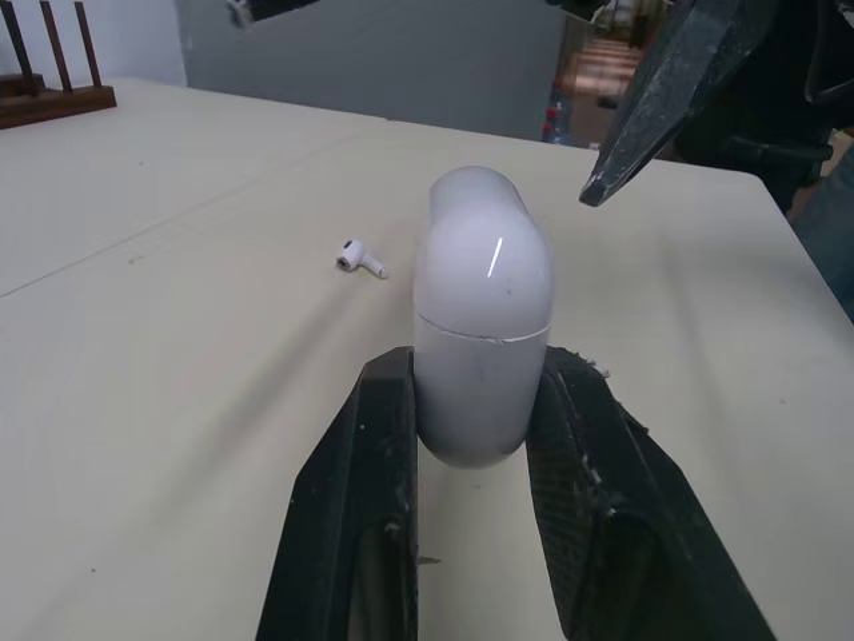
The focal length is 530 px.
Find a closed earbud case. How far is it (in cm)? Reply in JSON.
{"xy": [481, 333], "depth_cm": 7.0}
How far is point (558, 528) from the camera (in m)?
0.069
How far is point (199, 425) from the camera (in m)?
0.173
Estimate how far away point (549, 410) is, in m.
0.075
